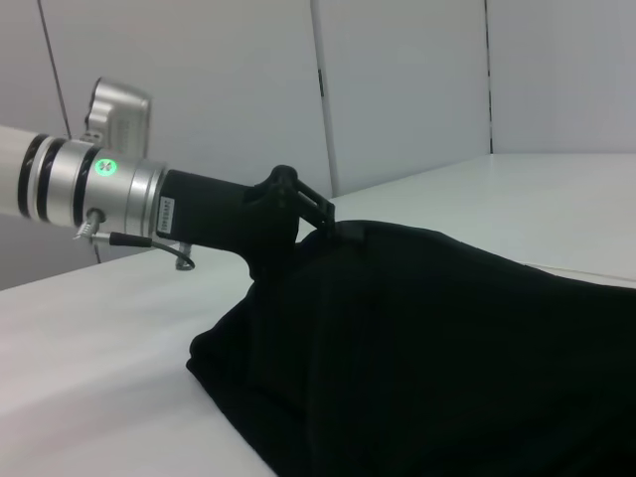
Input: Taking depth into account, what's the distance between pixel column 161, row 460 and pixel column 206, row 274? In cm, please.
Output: Looks like 35 centimetres.
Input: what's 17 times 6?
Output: 17 times 6 is 102.
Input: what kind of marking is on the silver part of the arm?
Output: it has a round green badge with a pale symbol in it, and there are black bands around the arm next to it.
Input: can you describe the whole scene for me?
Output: a robot arm reaches in from the left, with its black gripper right at a dark cloth bunched up on a white surface. behind it are plain pale panels with dark seams between them.
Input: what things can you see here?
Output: there's a robot arm with a black gripper, a dark piece of cloth, a white table and pale wall panels.
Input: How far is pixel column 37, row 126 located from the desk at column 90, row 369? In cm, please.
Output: It comes to 50 centimetres.
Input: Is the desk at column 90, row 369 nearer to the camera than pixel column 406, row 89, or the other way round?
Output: It looks like the desk at column 90, row 369 is nearer.
